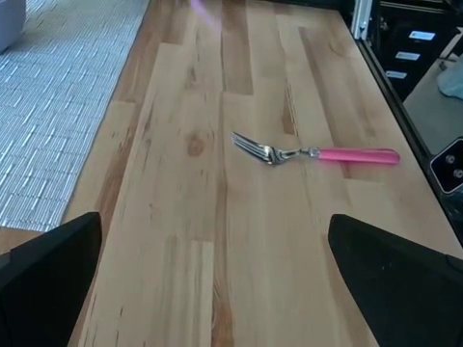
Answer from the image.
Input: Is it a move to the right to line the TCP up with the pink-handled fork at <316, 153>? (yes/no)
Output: Yes.
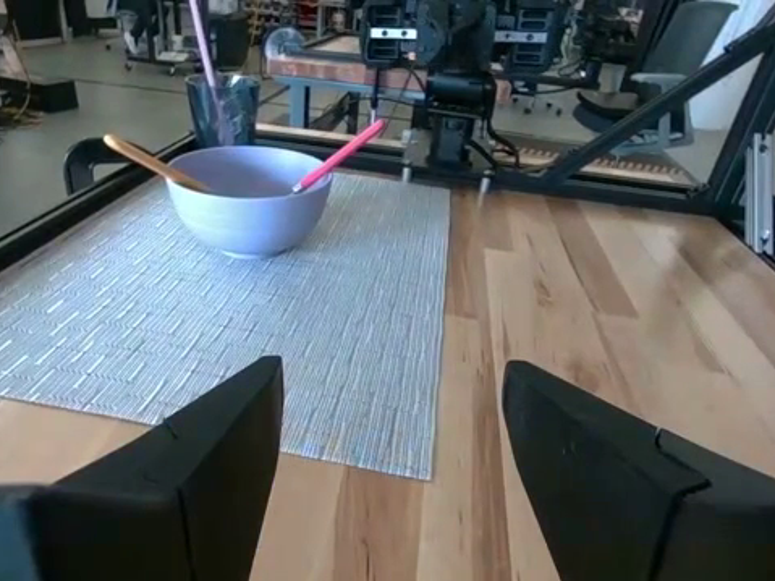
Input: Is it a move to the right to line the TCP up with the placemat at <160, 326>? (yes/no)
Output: No.
